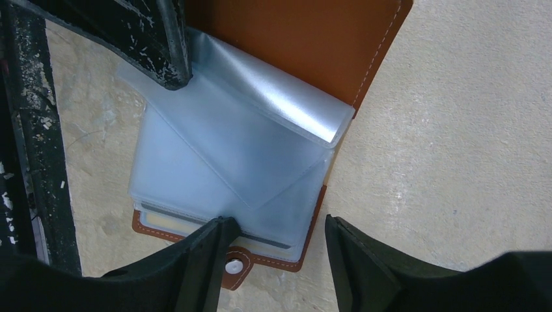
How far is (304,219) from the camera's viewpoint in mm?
147

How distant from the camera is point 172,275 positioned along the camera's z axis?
6.8 cm

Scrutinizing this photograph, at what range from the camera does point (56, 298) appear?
37 mm

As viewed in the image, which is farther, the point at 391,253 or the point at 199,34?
the point at 199,34

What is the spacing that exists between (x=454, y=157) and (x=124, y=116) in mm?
181

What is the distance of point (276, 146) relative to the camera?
134mm

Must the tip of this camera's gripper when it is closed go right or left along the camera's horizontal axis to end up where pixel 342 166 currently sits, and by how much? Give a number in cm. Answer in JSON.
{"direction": "right", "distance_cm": 3.5}

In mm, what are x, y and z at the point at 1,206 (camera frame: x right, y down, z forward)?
(-167, 28, 167)

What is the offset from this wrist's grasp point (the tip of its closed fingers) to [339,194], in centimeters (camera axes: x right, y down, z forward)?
(3.5, -0.7, 1.1)

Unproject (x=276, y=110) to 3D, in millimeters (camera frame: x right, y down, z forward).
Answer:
(-2, -21, 119)

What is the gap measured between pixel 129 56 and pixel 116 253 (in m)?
0.130

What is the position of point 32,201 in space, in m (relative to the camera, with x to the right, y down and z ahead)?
(-0.161, 0.027, 0.180)

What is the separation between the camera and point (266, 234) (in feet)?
0.493

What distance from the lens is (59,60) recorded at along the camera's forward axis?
5.82 inches

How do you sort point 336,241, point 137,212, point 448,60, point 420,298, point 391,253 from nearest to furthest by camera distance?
point 420,298, point 391,253, point 336,241, point 448,60, point 137,212

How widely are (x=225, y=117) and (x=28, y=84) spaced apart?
0.134 meters

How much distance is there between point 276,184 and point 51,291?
0.356 feet

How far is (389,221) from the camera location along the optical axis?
16.2 centimetres

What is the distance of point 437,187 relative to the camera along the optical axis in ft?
0.510

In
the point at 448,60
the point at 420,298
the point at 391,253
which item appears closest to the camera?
the point at 420,298

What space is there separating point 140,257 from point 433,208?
178 mm

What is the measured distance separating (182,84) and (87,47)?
2.86 inches

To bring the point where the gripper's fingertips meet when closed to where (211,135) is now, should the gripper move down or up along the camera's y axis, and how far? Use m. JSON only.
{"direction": "up", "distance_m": 0.038}

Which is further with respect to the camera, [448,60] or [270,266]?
[270,266]

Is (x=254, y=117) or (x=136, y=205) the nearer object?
(x=254, y=117)

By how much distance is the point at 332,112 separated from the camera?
116 mm

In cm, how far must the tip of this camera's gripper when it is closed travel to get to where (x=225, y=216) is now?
2.8
